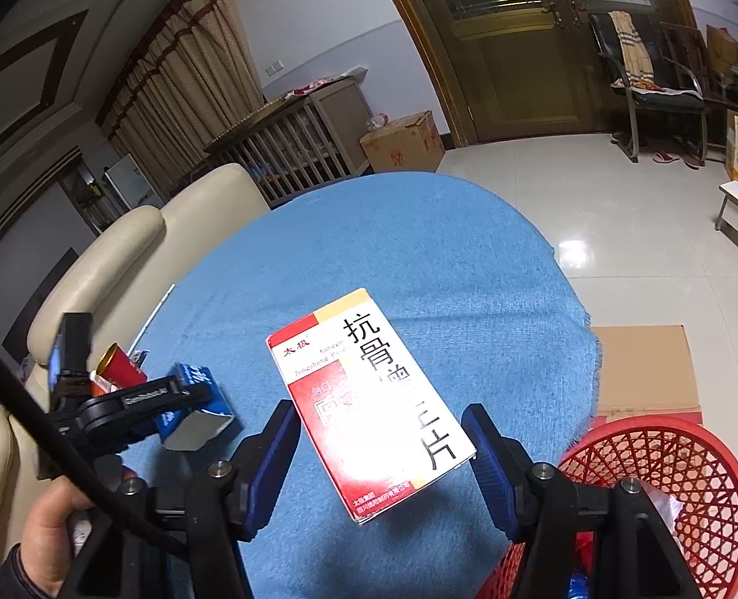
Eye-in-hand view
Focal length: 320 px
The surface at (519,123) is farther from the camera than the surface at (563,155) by 0.34 metres.
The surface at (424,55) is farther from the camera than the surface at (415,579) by 1.67 metres.
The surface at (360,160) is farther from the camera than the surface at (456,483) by 1.95 metres.
